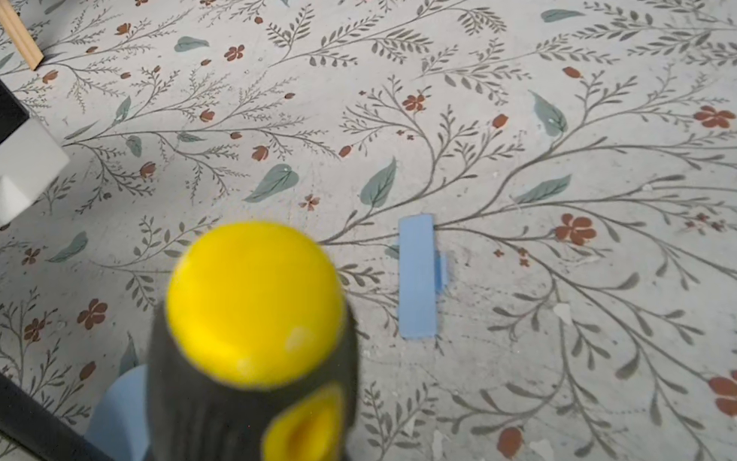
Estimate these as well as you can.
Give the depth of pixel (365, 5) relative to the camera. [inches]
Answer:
The range from the camera to pixel (365, 5) is 15.0in.
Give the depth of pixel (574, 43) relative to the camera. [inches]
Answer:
The range from the camera to pixel (574, 43) is 13.1in.
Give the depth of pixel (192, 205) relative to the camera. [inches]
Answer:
The range from the camera to pixel (192, 205) is 11.9in.
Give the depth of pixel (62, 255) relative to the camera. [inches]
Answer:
The range from the camera to pixel (62, 255) is 11.6in.
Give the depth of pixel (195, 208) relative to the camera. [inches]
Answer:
The range from the camera to pixel (195, 208) is 11.9in.
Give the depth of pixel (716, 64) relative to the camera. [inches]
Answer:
The range from the camera to pixel (716, 64) is 12.2in.
